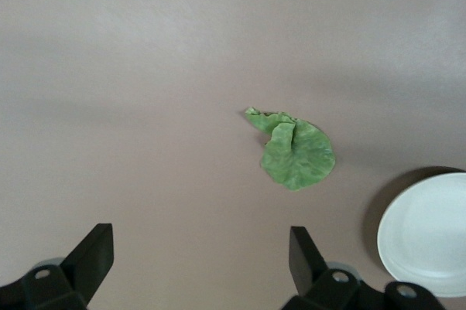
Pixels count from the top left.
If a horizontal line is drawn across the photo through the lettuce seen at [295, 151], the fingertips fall below it.
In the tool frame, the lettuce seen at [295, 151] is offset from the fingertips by 11.9 centimeters to the right, 0.2 centimeters up and 27.8 centimeters forward.
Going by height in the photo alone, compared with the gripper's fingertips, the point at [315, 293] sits lower.
